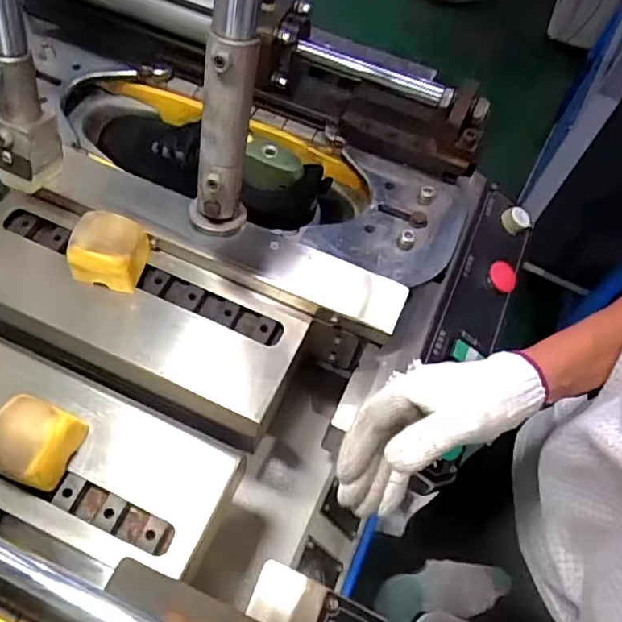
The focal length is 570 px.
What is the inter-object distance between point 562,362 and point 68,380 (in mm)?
419

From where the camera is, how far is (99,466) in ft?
1.549

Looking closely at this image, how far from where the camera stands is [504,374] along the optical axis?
17.22 inches

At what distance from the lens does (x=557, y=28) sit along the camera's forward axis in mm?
2184

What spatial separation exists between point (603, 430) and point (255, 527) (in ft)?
1.429

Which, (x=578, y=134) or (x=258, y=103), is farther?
(x=578, y=134)

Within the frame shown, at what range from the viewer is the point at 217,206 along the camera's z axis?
0.454 meters

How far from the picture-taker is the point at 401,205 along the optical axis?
620 millimetres

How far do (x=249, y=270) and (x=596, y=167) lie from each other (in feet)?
3.381

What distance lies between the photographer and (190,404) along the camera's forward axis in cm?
52.9

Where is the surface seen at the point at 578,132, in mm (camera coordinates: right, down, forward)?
(572, -381, 1279)

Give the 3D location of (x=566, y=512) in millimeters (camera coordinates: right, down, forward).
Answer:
(209, 166, 474)

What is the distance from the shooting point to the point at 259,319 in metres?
0.570

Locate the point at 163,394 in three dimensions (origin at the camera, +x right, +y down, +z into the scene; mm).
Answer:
(-141, 80, 535)

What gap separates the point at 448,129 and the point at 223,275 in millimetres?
283

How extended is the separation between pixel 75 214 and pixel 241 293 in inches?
7.74

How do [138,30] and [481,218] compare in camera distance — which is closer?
[138,30]

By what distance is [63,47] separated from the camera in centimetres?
68.7

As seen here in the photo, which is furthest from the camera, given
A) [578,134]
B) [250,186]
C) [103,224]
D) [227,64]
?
[578,134]

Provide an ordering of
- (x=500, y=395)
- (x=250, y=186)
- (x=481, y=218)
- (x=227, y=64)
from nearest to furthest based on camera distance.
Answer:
1. (x=227, y=64)
2. (x=500, y=395)
3. (x=250, y=186)
4. (x=481, y=218)

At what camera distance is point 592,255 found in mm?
1468

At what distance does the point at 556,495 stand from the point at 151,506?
341mm

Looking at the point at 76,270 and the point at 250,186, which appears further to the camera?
the point at 250,186
